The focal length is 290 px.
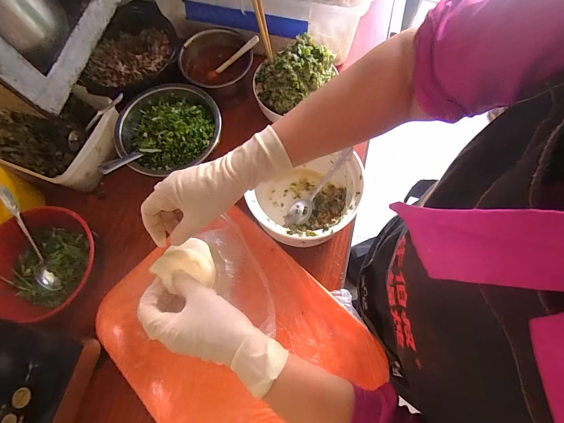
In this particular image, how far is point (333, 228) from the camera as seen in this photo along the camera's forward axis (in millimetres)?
395

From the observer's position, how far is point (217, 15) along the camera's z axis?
1.732 ft

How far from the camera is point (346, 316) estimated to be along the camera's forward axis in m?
0.43

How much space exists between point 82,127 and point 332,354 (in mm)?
603

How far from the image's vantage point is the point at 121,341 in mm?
442

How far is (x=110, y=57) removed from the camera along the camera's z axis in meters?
0.56

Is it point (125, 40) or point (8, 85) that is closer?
point (8, 85)

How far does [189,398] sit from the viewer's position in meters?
0.41

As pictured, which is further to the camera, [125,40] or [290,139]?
[125,40]

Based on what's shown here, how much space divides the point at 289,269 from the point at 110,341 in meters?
0.30

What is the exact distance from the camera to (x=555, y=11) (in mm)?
187

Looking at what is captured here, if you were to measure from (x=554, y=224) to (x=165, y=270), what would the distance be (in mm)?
343

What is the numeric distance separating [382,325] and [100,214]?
1.724ft

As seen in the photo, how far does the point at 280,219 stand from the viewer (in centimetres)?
50.4

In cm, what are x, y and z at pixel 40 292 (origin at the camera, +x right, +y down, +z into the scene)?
(-38.0, 12.8, 45.0)

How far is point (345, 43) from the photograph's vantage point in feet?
1.84

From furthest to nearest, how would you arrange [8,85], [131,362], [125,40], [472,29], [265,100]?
[125,40]
[265,100]
[131,362]
[8,85]
[472,29]

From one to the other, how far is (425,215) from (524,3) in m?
0.16

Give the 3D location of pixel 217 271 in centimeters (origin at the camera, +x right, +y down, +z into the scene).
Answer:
(-9.4, 8.7, 41.9)

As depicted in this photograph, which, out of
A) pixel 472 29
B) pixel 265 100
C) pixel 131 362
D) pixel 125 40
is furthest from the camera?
pixel 125 40

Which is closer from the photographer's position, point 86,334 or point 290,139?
point 290,139

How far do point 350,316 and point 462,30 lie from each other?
0.37 meters

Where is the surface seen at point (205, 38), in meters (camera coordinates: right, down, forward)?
(-0.149, -0.336, 0.556)
